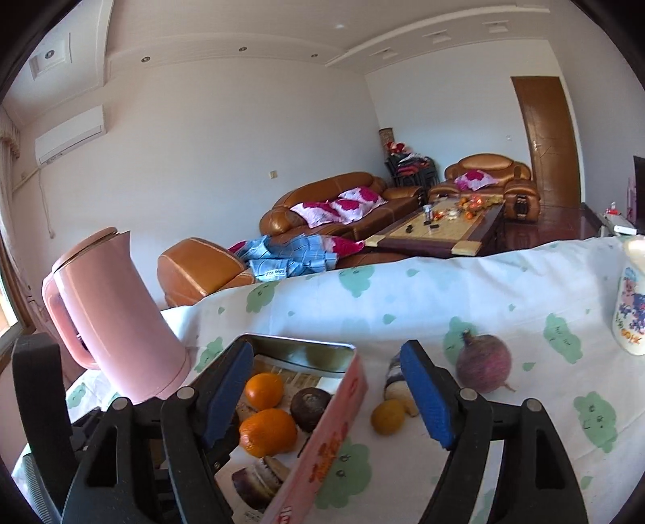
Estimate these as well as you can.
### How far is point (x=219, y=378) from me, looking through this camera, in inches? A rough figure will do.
Roughly 3 in.

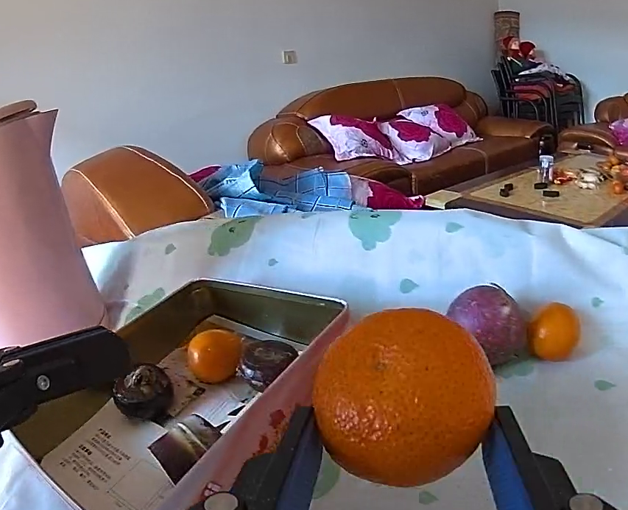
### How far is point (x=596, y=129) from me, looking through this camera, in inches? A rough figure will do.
Roughly 112 in.

